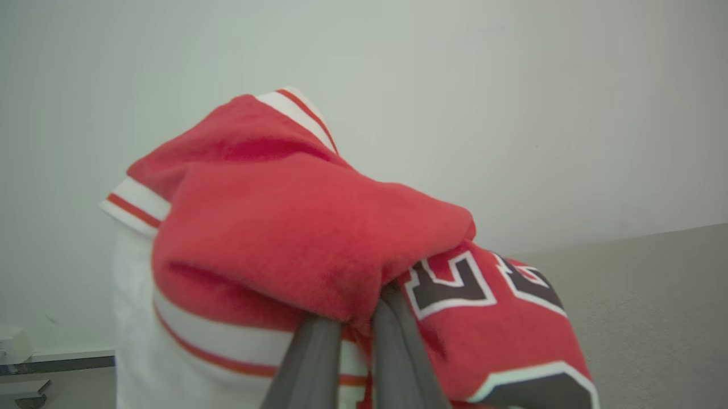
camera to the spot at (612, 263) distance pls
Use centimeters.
45.9 cm
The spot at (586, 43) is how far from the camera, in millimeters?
681 mm
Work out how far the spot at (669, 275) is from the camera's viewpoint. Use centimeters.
39.5 cm
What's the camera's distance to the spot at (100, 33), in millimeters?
579 mm
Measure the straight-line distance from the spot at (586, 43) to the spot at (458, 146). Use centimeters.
42.1 cm
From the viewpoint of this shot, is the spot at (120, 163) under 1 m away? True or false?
True
